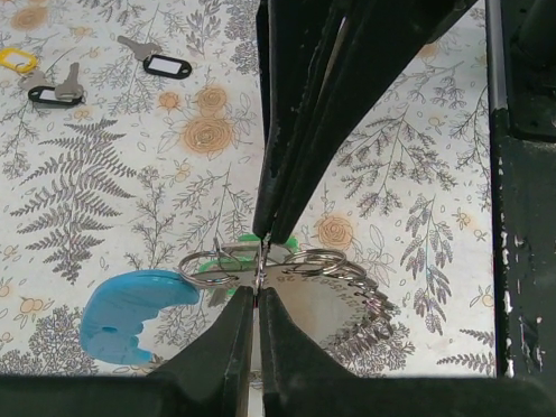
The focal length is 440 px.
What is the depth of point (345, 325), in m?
0.18
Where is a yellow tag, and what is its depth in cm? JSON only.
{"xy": [9, 57], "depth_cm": 43.0}
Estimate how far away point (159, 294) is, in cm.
15.9
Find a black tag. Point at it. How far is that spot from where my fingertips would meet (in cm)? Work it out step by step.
Where the fingertips would meet: at (253, 294), depth ≈ 14.9 cm
Black tag: at (158, 65), depth ≈ 41.3 cm
Forward = object depth − fingertip depth = 41.3 − 14.9 = 26.4 cm
Right of the fingertips ≈ -9.7 cm
Down from the fingertips ≈ -18.5 cm
Total distance = √(forward² + right² + down²) = √(26.4² + (-9.7)² + (-18.5)²) = 33.7 cm
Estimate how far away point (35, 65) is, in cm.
42.3
